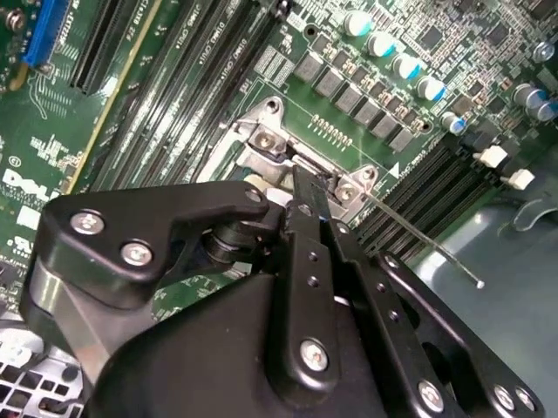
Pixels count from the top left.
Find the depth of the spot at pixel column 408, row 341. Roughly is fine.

0.08 metres

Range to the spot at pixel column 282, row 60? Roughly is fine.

0.14 metres

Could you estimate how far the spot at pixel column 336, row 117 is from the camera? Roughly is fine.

0.15 metres

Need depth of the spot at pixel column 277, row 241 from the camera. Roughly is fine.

0.11 metres

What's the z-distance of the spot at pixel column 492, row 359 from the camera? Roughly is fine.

0.09 metres

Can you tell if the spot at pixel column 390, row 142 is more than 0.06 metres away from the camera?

yes

